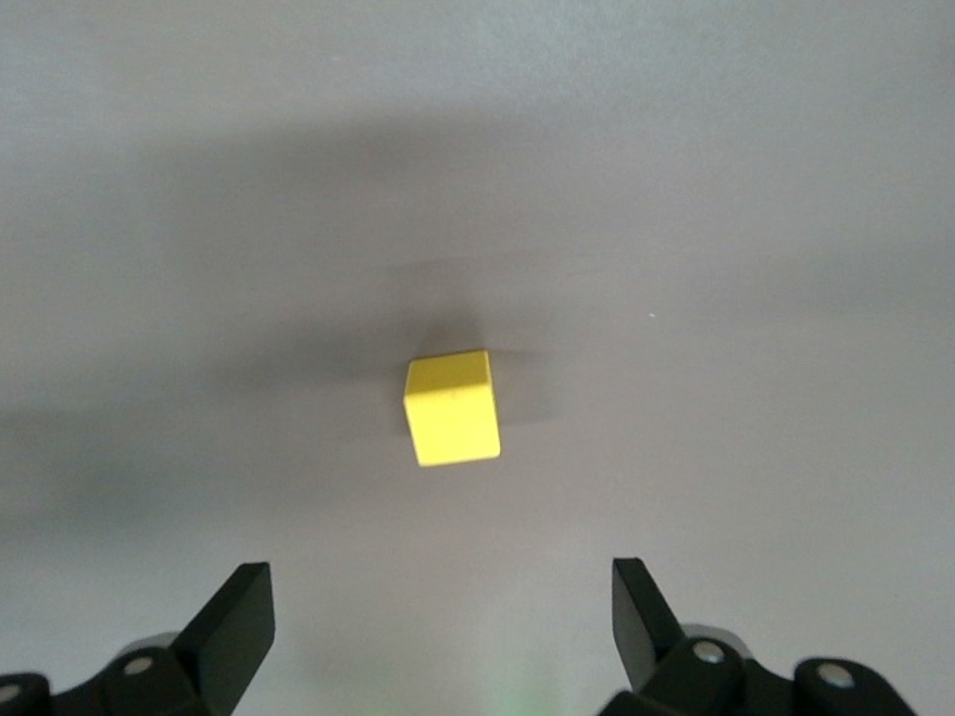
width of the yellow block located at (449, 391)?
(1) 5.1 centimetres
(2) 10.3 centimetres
1

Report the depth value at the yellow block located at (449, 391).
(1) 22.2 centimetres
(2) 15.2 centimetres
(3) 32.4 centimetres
3

